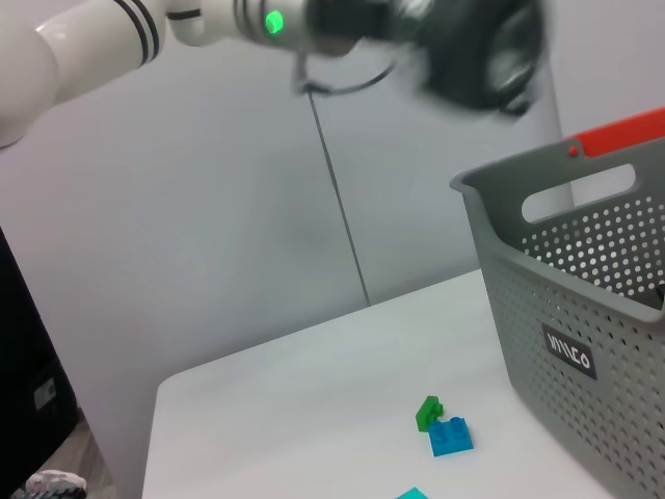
Query: I'd like the distance from the camera to pixel <594, 88>. Use mm. Answer in JSON.
Result: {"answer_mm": 796}
Query: Compare the depth of pixel <365, 236> and pixel <251, 378>; which is closer to the camera? Answer in JSON.
Result: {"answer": "pixel <251, 378>"}
Query: What is the distance between pixel <134, 148> and pixel <594, 88>, measured point to point? Use mm. Answer in JSON.
Result: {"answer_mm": 571}
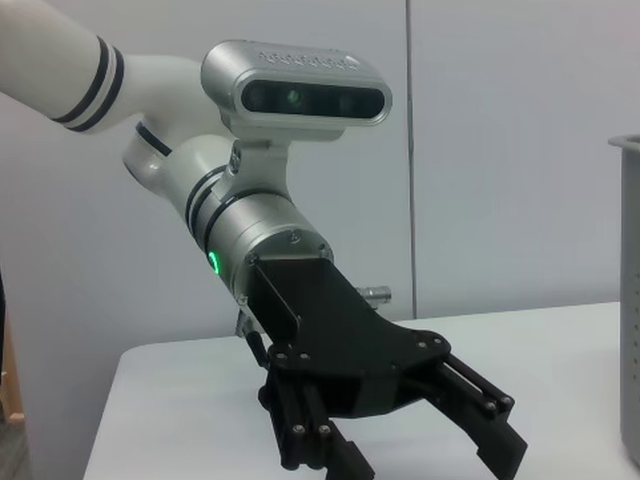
Query: I'd like the distance from the camera to pixel <528, 321>. Use mm. Answer in JSON.
Result: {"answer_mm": 740}
Query: Compare the depth of pixel <262, 205> and pixel <455, 338>; which is closer to the camera? Answer in JSON.
Result: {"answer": "pixel <262, 205>"}
Query: What is the distance between pixel <262, 205> and pixel <528, 321>, measured point to point? Use mm. Answer in JSON.
Result: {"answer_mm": 381}
